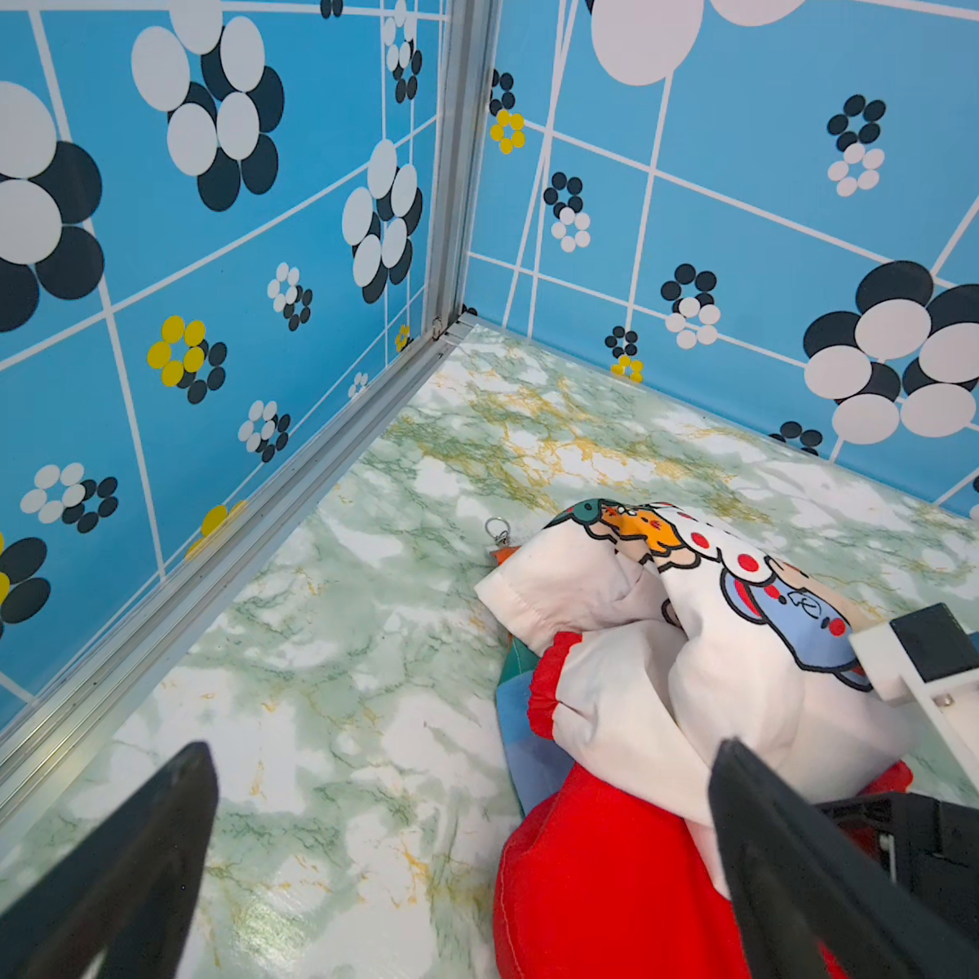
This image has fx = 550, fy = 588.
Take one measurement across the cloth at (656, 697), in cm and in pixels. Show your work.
True size ≈ 15.8 cm
Edges: (577, 764), (803, 574)
Size in the image = √((803 − 577)² + (764 − 574)²) = 295 px
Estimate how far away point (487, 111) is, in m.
0.559
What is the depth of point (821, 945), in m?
0.074
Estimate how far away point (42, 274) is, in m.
0.268
